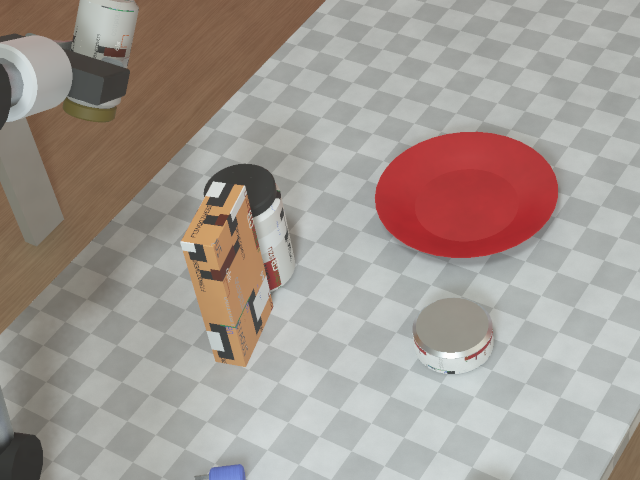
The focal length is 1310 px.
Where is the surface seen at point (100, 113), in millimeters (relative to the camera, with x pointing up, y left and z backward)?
(131, 228, -1354)

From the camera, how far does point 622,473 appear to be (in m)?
2.289

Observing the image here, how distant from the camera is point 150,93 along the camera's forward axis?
10.596ft

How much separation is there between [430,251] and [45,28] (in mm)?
2262

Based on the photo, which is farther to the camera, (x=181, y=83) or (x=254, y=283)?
(x=181, y=83)

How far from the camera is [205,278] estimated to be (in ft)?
4.370

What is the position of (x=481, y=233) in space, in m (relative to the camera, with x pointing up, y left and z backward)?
(0.008, -0.187, -1.514)

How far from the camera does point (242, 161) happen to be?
1665mm

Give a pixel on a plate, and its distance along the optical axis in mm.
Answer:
[466,194], 1563 mm

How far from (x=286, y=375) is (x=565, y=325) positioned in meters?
0.306

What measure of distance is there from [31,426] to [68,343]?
117 millimetres

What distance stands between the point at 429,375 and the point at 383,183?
0.284m

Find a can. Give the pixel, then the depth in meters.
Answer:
(453,335), 1.372 meters

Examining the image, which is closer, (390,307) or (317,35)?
(390,307)

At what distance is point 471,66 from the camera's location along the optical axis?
1739 millimetres

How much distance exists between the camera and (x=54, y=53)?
120.3cm

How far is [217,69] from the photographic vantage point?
326.3 centimetres

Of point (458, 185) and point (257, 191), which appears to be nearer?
point (257, 191)

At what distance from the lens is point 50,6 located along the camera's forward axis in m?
3.560
